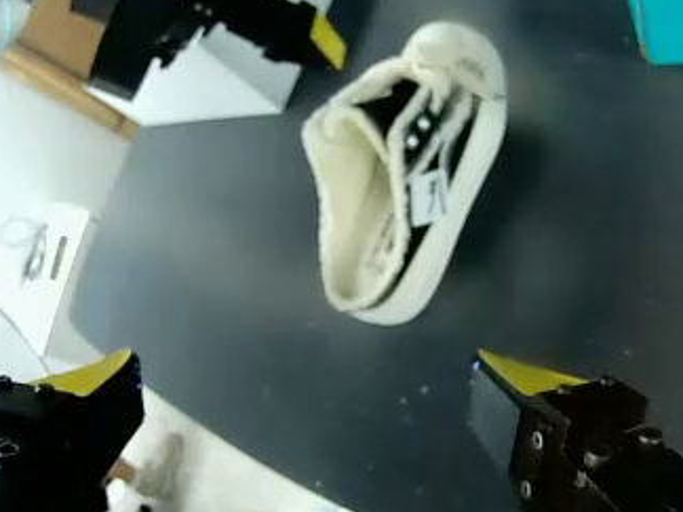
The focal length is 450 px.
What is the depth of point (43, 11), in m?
1.179
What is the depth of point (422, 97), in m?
0.281
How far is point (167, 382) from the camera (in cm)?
46.4
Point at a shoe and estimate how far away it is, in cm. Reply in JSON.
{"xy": [410, 163], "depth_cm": 28.1}
